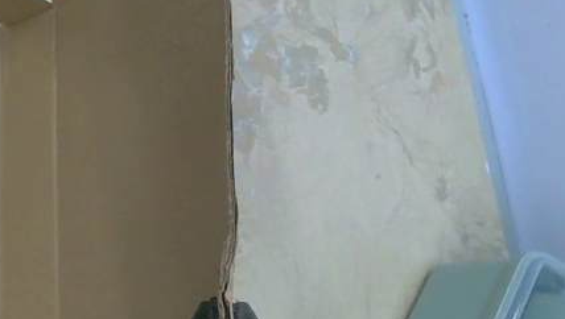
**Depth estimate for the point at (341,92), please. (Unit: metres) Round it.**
Approx. 0.52 metres

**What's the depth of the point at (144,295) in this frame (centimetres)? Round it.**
Approx. 21 centimetres

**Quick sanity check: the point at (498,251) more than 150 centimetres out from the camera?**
No

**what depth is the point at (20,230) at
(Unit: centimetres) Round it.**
Approx. 32 centimetres

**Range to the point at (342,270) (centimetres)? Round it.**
Approx. 50 centimetres

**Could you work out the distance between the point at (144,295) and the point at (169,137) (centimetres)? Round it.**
Approx. 6 centimetres

